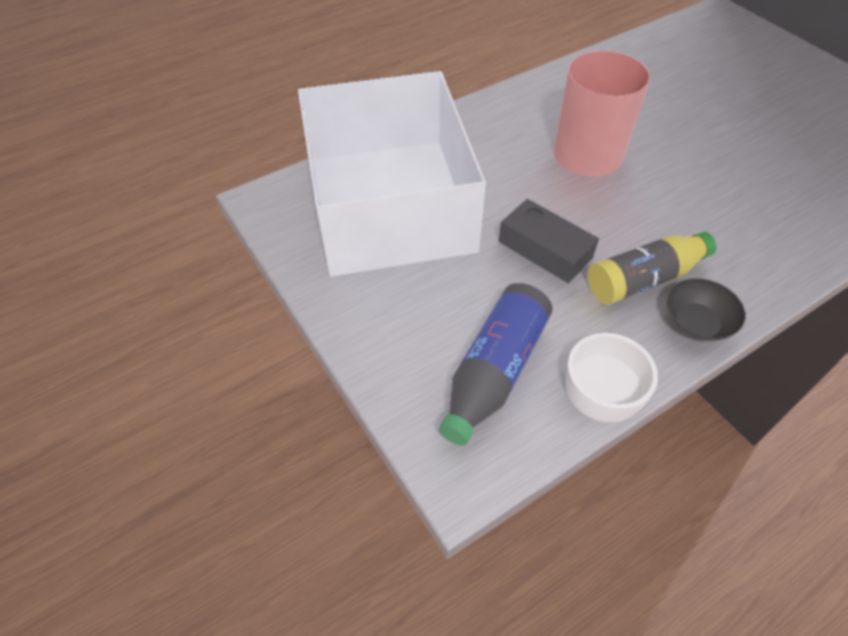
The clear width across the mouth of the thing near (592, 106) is 94 mm.
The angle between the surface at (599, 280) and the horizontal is 90 degrees.
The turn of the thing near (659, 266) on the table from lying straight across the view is 24 degrees.
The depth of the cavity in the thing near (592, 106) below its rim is 118 mm.
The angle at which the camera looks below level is 54 degrees.
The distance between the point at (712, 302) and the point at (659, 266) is 76 mm.
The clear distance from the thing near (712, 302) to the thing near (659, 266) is 10 mm.
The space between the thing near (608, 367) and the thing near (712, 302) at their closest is 60 mm.
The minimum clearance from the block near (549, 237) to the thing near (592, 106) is 112 mm.
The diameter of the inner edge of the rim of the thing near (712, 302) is 78 mm.
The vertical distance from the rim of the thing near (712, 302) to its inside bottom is 23 mm.
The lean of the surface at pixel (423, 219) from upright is 0 degrees.
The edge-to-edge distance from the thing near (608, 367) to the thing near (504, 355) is 35 mm.
